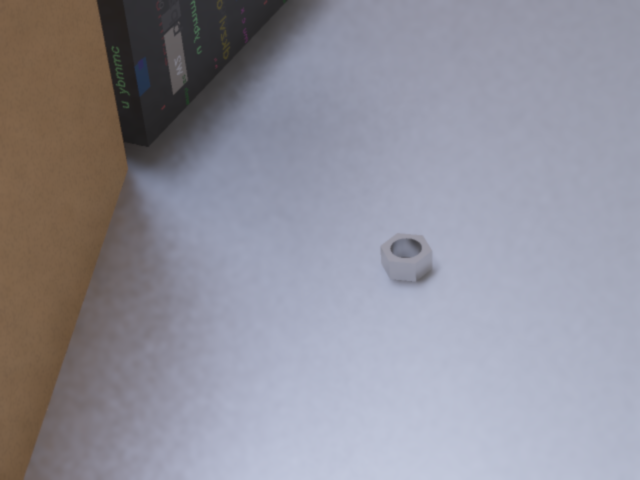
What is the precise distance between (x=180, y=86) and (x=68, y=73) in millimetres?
86

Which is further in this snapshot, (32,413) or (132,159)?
(132,159)

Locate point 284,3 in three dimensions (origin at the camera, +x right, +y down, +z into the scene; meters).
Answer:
(-0.013, -0.089, 0.510)

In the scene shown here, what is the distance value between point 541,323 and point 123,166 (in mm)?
144

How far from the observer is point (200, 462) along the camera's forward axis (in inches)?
13.07

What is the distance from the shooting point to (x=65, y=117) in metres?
0.37

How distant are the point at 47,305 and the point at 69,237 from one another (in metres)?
0.03

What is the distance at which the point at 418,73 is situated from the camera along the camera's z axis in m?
0.47

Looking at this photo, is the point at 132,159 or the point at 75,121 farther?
the point at 132,159

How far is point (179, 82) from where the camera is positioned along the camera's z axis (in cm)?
45.0

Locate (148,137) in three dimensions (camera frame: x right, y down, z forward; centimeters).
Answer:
(-5.6, -3.3, 43.9)

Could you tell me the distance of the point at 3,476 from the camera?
31.7 cm

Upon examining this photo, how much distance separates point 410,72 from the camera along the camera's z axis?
468 millimetres

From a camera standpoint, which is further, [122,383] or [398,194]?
[398,194]

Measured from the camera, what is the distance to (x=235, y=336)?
0.37 m

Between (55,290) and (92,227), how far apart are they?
0.129ft

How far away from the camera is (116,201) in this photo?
16.49 inches
